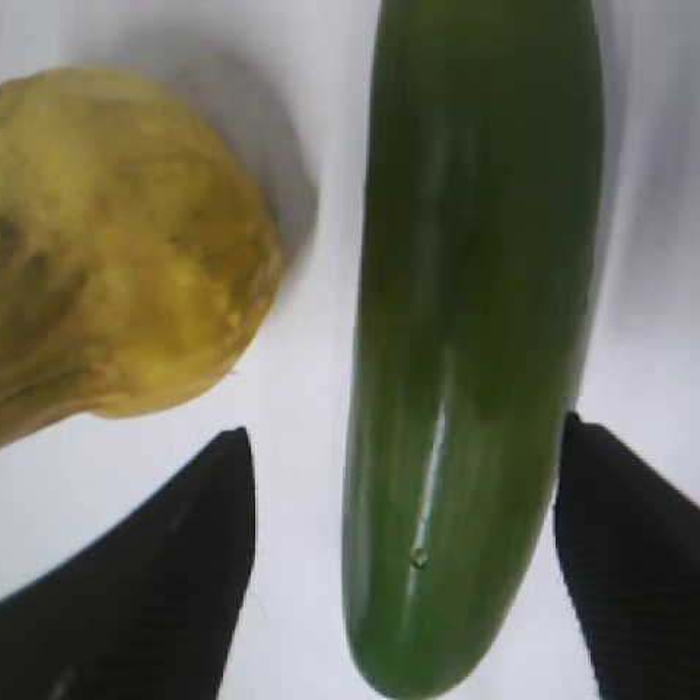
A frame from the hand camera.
The sideways correction needed to align the end effector with the cucumber at <483, 188> is 1.4 cm to the right.
In the wrist view, the vertical jog that puts the tool tip in line with the cucumber at <483, 188> is 4.3 cm up.
The forward offset of the cucumber at <483, 188> from the gripper's fingertips along the gripper's axis is 2.5 cm.
